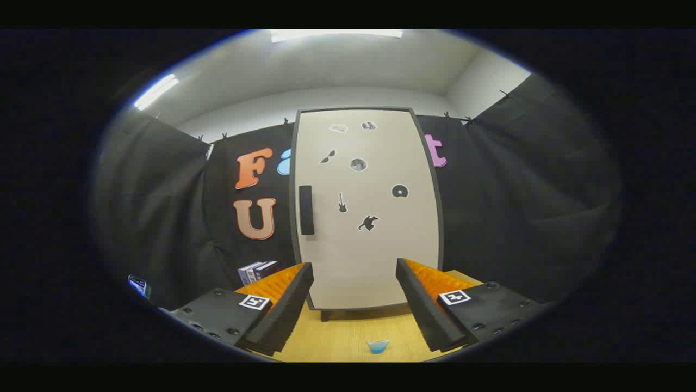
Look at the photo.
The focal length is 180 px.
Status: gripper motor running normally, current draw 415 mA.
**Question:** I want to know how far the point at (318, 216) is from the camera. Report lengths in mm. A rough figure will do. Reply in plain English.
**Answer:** Roughly 466 mm from the viewpoint.

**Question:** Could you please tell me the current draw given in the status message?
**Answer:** The current draw is 415 mA.

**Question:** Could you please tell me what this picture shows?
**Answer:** A robot gripper's two jaws point toward a pale cabinet with a dark frame, which stands on a light wooden surface in front of black curtains.

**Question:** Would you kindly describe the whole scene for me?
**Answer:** A pale cabinet with a dark frame, a black handle and several stickers on its door stands on a light wooden surface. Black curtains with colourful letters hang behind it, and bright lights shine from the ceiling above. Two gripper jaws with orange parts and square black-and-white markers reach in from the bottom of the view.

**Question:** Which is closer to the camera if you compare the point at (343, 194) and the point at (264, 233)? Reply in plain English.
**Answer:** The point at (343, 194), it seems.

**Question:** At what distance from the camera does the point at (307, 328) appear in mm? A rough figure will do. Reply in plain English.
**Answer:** The point at (307, 328) sits about 440 mm away.

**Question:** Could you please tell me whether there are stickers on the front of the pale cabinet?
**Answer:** Yes, there are several stickers on it.

